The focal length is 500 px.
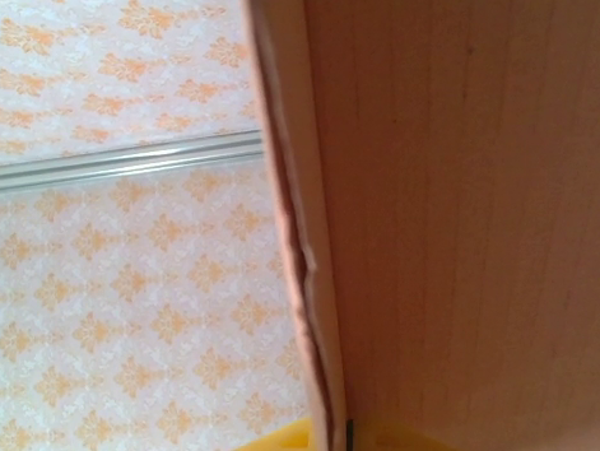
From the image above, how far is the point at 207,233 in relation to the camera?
2.567ft

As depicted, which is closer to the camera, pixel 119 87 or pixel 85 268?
pixel 119 87

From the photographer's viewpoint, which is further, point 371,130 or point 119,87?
point 119,87

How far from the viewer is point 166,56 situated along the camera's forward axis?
582 millimetres

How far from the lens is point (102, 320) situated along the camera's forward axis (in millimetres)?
776

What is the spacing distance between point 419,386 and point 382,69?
0.056 m

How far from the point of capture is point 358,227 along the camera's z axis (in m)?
0.073

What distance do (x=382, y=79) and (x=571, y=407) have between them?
0.075m

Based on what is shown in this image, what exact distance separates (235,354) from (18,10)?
1.582ft

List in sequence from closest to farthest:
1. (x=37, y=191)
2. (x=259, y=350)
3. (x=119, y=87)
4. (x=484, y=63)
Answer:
(x=484, y=63) → (x=119, y=87) → (x=259, y=350) → (x=37, y=191)

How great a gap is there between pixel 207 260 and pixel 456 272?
2.351ft

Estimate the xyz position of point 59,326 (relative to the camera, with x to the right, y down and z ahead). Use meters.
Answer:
(-0.365, 0.155, 0.784)

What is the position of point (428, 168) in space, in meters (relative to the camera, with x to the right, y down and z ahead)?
(0.018, -0.008, 0.069)

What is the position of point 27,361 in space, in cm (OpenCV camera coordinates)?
(-41.0, 20.6, 77.8)

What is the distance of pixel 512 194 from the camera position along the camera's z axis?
71 mm

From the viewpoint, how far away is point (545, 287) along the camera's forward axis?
0.257 feet

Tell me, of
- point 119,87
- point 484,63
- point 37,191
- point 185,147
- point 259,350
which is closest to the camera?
point 484,63

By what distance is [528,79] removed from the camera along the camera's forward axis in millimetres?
63

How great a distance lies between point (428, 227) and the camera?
74 mm

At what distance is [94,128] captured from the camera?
0.731 meters

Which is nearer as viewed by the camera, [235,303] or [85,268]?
[235,303]

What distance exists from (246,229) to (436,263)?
705mm
